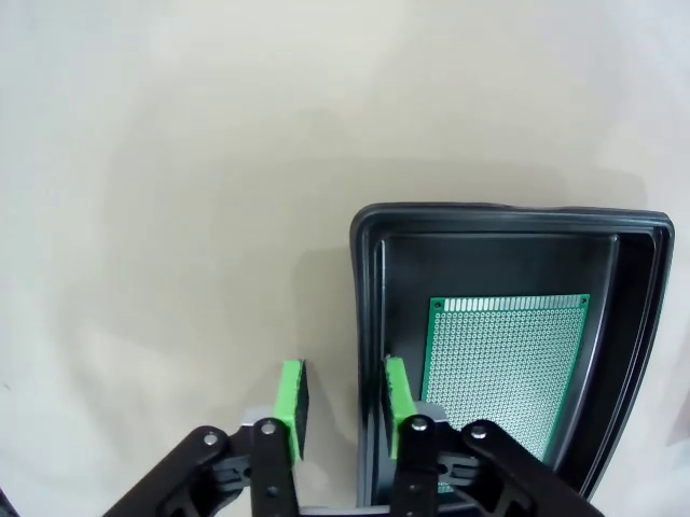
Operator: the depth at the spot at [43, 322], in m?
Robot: 0.162 metres
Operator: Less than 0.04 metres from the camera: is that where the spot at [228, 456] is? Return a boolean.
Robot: false
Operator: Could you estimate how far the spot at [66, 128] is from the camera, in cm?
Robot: 13.6 centimetres
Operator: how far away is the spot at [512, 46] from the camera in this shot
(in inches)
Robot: 5.1 inches
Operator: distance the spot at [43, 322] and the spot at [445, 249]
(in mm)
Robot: 206 millimetres
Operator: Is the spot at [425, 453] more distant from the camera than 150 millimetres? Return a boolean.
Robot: false
